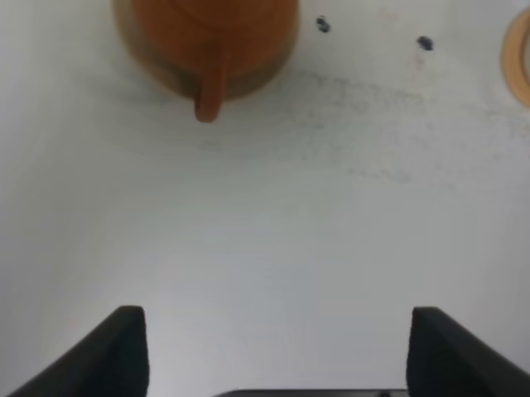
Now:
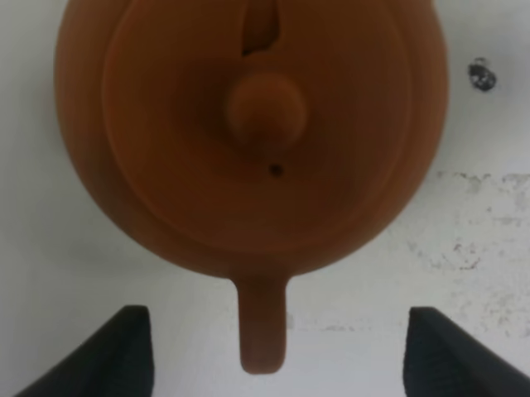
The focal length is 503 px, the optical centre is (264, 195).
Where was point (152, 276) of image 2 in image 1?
[133, 109]
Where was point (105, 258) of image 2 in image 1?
[108, 94]
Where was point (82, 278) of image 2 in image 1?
[93, 104]
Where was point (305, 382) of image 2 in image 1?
[215, 184]
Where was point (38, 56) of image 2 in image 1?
out of view
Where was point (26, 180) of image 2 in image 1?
[70, 43]
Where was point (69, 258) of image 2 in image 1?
[87, 91]
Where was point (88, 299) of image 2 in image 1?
[94, 117]
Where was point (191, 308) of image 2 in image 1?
[154, 131]
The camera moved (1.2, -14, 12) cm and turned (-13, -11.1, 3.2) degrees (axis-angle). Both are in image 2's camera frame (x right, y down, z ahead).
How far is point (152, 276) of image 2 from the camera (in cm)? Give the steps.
In image 1: (133, 109)
Lens distortion: small
With the camera's turn undone = (133, 109) rotated by (13, 11.1, -3.2) degrees = (221, -5)
Disparity in y = -5 - 276 = -281 px
Pixels from centre = -5 - 195 = -200 px
Depth = (focal length × move down - pixels from centre × move ahead) / disparity = (503 × (-14) - (-200) × 12) / (-281) = (-7042 - (-2400)) / (-281) = -4642 / (-281) = 16.5 cm
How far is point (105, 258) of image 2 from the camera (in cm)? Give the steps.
In image 1: (108, 94)
Lens distortion: small
With the camera's turn undone = (108, 94) rotated by (13, 11.1, -3.2) degrees = (194, -19)
Disparity in y = -19 - 258 = -277 px
Pixels from centre = -19 - 195 = -214 px
Depth = (focal length × move down - pixels from centre × move ahead) / disparity = (503 × (-14) - (-214) × 12) / (-277) = (-7042 - (-2568)) / (-277) = -4474 / (-277) = 16.2 cm
